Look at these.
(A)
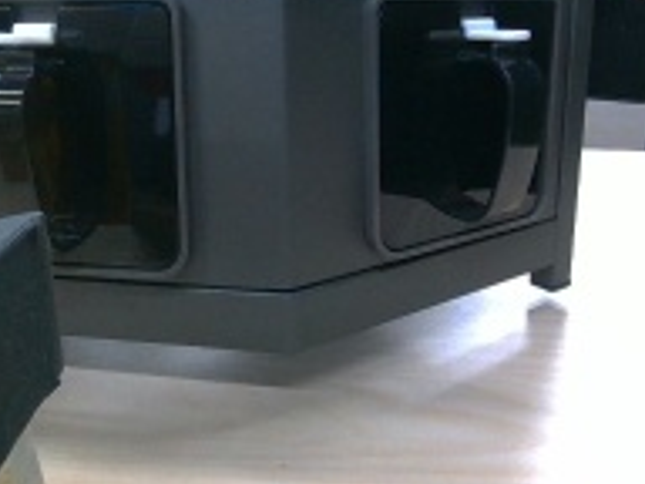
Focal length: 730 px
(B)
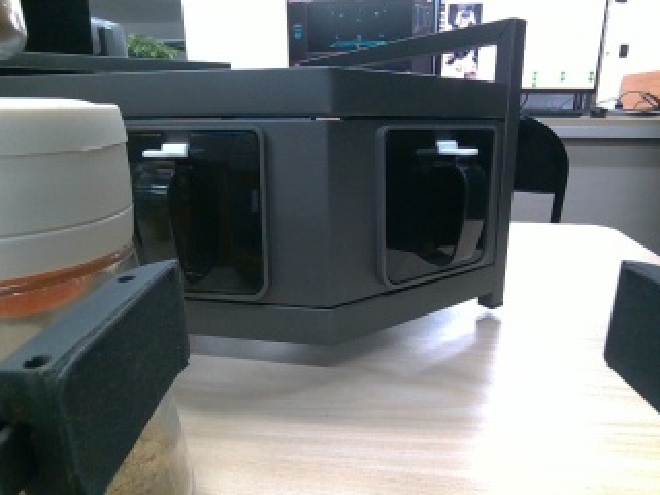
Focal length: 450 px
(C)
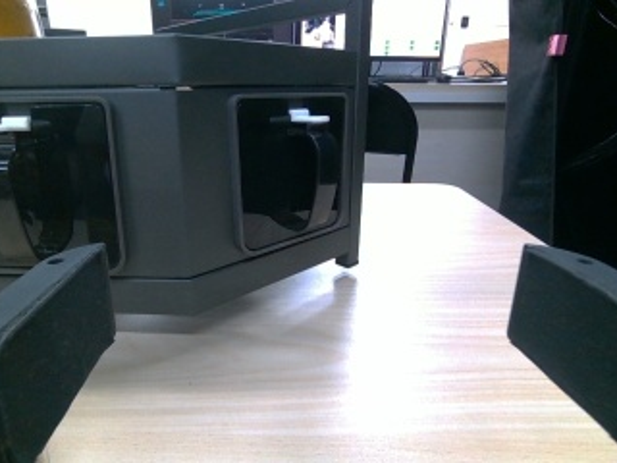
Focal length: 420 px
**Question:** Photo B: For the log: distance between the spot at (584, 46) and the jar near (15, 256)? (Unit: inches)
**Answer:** 78.1

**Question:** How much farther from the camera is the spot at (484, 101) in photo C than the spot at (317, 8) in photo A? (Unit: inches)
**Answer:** 57.5

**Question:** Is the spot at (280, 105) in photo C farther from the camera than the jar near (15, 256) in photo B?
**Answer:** yes

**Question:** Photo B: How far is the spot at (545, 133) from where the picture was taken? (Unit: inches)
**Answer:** 36.7

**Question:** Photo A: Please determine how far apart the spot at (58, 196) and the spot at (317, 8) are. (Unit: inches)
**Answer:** 3.4

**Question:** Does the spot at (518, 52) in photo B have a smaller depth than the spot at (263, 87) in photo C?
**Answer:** no

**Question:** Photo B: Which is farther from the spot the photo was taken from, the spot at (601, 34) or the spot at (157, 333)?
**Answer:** spot at (601, 34)

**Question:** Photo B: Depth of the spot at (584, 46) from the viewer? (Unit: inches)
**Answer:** 63.8

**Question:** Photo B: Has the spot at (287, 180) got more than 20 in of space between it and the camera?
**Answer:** no

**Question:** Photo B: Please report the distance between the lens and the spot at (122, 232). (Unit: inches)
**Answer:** 3.8

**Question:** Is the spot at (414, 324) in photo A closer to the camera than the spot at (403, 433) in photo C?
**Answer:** no

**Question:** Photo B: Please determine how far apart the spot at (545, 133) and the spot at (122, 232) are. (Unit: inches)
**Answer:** 39.5

